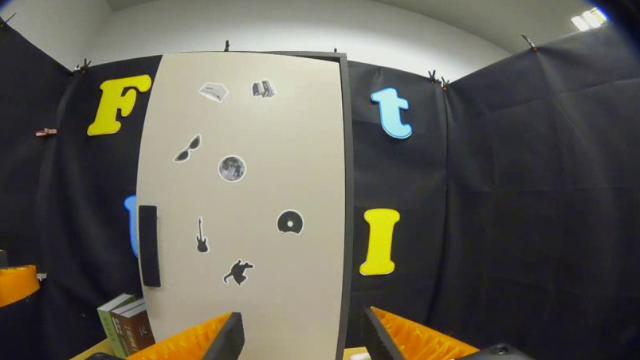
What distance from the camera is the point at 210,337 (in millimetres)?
99

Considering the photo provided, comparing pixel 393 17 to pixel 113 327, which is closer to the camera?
pixel 113 327

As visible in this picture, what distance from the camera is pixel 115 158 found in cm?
69.4

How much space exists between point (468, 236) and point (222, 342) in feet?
3.133

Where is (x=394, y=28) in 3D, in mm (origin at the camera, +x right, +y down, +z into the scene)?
(493, -1098, 1311)

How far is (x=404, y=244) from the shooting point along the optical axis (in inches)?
37.65

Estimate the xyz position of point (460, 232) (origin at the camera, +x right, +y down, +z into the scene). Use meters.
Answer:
(0.549, 0.220, 0.865)

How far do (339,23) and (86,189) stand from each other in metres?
1.572

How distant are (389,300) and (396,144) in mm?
724

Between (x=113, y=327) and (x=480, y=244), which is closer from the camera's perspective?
(x=113, y=327)

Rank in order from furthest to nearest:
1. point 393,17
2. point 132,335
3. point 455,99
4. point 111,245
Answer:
point 393,17, point 455,99, point 111,245, point 132,335

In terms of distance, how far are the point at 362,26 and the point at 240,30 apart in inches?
28.46

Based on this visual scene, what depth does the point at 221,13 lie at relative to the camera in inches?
40.10

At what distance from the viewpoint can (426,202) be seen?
3.242 feet

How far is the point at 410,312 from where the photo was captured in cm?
93.2

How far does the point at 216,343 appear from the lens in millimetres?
92

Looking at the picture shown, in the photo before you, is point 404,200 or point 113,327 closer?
point 113,327

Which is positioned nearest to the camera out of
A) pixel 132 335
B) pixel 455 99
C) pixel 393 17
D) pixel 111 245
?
pixel 132 335

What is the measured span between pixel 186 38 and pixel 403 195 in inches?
50.71

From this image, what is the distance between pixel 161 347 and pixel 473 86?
1130 millimetres

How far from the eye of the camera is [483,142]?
0.791m

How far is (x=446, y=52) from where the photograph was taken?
137.5cm

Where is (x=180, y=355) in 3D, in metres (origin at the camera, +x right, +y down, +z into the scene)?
(-0.060, 0.088, 0.074)
